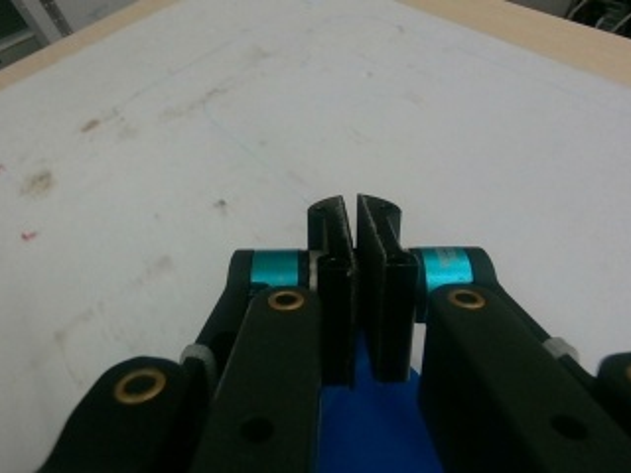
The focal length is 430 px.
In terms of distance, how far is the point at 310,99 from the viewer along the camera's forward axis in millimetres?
324

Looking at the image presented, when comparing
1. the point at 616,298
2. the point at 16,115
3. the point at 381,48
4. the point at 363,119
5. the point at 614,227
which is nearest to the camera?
the point at 616,298

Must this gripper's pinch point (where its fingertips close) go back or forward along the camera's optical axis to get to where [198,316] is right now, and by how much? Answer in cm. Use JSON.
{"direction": "forward", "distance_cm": 11.6}

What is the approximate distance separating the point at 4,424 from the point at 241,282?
0.673 feet

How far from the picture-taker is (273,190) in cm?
27.4

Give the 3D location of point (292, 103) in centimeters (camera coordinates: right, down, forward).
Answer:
(-1.7, -10.1, 32.5)

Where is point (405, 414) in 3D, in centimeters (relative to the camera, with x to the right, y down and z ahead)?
(3.8, 7.5, 18.1)

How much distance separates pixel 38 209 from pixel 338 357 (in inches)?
11.79

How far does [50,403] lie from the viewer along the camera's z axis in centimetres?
21.3

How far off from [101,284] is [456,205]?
212 mm

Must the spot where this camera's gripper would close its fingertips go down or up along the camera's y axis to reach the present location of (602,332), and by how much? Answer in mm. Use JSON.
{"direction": "down", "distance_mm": 36}

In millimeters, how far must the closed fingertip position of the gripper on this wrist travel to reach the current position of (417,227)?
136

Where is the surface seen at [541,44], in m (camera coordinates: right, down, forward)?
(0.166, -0.142, 0.317)

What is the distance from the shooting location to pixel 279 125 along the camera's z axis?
31.2 cm

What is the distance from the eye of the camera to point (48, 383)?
0.219 metres

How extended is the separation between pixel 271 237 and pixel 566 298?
0.154 metres

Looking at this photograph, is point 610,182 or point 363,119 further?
point 363,119

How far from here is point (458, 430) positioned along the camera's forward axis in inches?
2.56

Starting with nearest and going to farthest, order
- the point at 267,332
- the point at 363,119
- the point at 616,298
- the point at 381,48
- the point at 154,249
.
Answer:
1. the point at 267,332
2. the point at 616,298
3. the point at 154,249
4. the point at 363,119
5. the point at 381,48

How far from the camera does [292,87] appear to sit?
13.26 inches

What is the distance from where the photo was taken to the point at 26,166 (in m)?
0.336

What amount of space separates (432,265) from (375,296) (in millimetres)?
13

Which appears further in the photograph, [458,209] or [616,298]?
[458,209]

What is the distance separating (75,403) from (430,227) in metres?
0.205

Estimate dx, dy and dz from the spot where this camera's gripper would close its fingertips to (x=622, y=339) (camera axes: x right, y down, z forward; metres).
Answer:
(0.126, 0.038, 0.074)

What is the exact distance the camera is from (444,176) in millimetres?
257

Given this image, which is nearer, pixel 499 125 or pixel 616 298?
pixel 616 298
